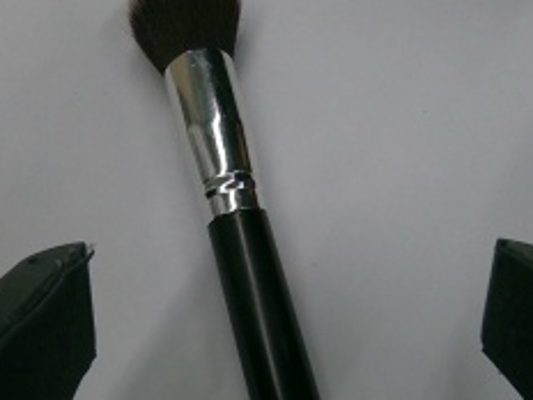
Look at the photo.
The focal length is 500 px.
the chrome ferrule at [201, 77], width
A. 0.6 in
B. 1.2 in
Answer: A
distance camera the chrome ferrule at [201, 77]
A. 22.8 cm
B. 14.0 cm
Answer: B
